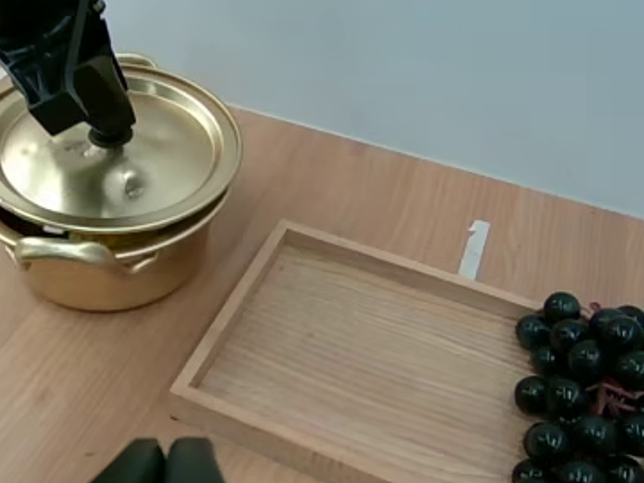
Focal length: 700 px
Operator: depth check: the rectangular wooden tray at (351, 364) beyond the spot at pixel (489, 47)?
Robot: no
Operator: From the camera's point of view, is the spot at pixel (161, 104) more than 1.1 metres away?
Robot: no
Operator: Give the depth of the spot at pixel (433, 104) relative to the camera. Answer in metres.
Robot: 0.558 metres
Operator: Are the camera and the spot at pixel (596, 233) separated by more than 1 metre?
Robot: no
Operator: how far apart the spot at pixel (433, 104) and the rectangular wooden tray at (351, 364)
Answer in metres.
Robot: 0.239 metres
